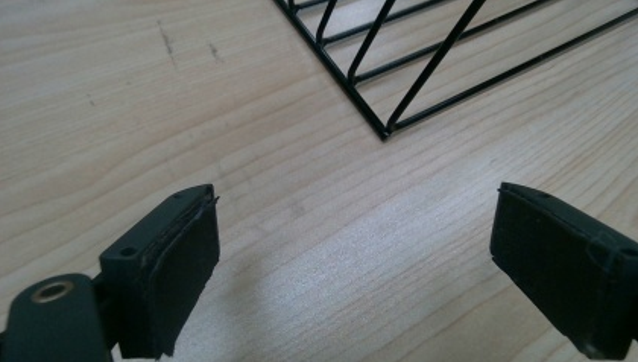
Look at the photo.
<question>Locate the rack with one point.</question>
<answer><385, 131></answer>
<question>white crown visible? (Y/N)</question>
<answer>N</answer>
